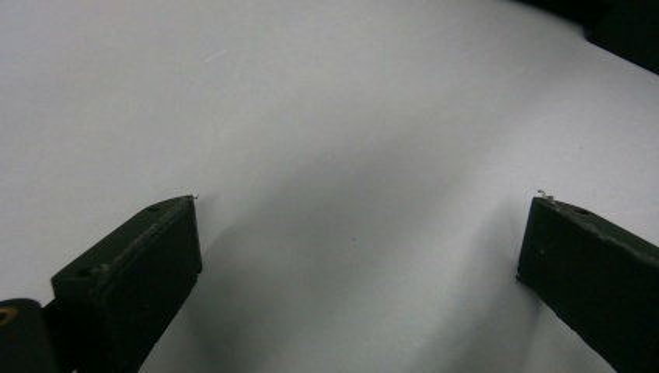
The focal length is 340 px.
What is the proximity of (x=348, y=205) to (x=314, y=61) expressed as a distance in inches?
2.50

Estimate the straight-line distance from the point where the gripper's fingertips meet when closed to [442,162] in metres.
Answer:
0.03

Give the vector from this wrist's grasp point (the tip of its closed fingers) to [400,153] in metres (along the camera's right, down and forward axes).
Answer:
(0.015, -0.019, 0.004)

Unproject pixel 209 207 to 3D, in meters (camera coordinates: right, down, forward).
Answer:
(-0.039, 0.007, 0.109)

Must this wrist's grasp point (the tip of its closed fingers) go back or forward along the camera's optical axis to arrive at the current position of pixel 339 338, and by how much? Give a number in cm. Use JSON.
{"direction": "back", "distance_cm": 2.0}

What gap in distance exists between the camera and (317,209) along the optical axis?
0.11 meters

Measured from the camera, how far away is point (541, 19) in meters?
0.14

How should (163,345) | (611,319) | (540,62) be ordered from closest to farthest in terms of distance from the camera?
(611,319), (163,345), (540,62)

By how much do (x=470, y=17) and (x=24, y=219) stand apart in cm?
18.4

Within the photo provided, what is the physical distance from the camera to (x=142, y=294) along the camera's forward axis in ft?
0.21

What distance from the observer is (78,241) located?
4.13 inches

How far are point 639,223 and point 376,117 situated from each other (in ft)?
0.30

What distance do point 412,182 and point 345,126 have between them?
3.1 centimetres

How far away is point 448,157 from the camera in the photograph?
0.12 meters

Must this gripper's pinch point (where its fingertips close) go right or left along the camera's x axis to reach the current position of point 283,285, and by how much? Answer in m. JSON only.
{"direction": "left", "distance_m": 0.023}

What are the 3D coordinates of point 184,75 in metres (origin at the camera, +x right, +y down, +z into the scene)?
(-0.057, -0.044, 0.133)

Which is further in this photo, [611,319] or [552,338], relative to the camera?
[552,338]

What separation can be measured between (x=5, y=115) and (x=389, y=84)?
14.5 centimetres

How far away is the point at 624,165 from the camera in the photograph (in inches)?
4.52

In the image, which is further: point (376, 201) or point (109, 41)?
point (109, 41)

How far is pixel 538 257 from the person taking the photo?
8.2cm

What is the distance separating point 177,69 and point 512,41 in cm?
13.7

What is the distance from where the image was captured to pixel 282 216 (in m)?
0.11

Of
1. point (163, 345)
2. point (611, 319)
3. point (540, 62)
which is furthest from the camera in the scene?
point (540, 62)

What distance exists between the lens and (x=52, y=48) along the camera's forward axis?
0.14m

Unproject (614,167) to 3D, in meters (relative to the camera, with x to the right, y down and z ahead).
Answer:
(0.098, -0.007, 0.115)

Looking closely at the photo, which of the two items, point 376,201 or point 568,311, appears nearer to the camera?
point 568,311
